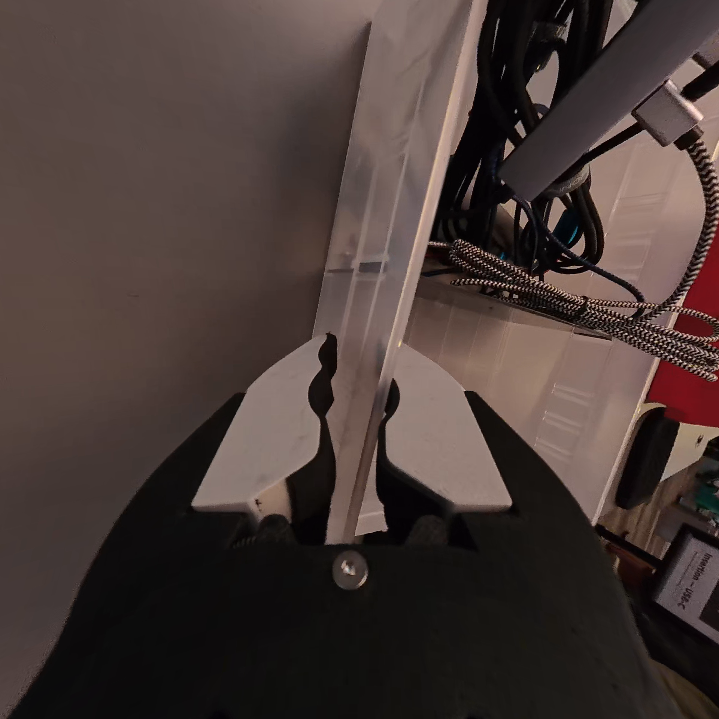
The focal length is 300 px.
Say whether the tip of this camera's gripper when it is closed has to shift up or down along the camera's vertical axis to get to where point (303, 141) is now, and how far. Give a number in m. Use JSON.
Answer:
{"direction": "up", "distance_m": 0.106}

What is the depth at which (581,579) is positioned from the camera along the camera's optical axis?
52 millimetres

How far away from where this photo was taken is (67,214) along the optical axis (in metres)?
0.124

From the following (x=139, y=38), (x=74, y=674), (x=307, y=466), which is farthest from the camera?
(x=139, y=38)

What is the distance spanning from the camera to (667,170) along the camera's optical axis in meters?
0.204

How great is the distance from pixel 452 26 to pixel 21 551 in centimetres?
27.9

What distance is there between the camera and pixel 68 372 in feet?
0.449

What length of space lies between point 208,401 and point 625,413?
27.8 centimetres

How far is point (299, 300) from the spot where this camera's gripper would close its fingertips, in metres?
0.056

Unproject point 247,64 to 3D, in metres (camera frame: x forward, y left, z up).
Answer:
(0.140, 0.052, 0.136)

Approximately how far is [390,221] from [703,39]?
99mm

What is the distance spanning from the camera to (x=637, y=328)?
15.7 centimetres

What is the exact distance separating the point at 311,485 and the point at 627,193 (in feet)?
0.969

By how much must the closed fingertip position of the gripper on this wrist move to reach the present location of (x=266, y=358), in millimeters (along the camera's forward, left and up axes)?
(34, 54, -9)

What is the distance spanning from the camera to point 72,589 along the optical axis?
159 millimetres

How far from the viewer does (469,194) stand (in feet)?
0.615

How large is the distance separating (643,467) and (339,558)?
667 mm

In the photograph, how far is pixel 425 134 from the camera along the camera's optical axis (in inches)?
3.96

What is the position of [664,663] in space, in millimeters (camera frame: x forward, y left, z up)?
(394, -398, -397)

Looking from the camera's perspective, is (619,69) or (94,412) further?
(94,412)

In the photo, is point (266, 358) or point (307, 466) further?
point (266, 358)

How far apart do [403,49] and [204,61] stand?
0.086m

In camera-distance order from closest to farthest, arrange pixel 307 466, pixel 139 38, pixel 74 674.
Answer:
pixel 74 674
pixel 307 466
pixel 139 38

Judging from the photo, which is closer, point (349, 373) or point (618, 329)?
point (349, 373)

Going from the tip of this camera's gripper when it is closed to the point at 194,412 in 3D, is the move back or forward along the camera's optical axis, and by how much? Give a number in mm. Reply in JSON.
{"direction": "forward", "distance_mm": 23}

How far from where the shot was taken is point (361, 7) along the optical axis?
0.510 feet

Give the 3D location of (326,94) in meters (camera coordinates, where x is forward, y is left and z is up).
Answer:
(0.158, 0.017, 0.139)
